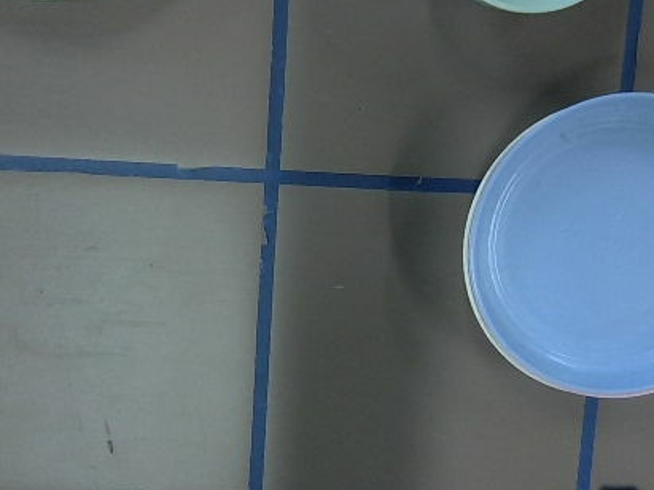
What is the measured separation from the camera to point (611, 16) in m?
0.513

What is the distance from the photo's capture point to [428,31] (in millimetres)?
504

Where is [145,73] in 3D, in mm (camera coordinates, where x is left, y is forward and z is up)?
(121, 491, 115)

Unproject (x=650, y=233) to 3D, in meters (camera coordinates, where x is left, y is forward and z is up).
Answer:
(-0.226, 0.523, 0.008)

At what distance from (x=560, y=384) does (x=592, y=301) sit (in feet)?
0.211

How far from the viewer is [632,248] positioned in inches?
20.63

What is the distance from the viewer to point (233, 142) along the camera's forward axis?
502 millimetres

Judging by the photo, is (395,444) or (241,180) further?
(395,444)

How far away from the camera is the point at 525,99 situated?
1.691 feet

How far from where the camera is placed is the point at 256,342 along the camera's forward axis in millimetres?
521

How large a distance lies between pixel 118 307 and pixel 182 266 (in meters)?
0.053

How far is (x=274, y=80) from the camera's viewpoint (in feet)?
1.638

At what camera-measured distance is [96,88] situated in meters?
0.490

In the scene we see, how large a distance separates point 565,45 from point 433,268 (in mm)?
179

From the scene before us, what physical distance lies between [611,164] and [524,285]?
0.102 metres

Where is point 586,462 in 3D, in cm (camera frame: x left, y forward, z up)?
(-19.2, 55.3, -16.1)

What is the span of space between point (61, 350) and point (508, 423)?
0.324m

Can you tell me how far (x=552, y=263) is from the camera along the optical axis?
0.519 meters

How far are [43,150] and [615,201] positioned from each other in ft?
1.288

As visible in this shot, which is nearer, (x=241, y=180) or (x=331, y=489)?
(x=241, y=180)

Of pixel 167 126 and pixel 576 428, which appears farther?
pixel 576 428
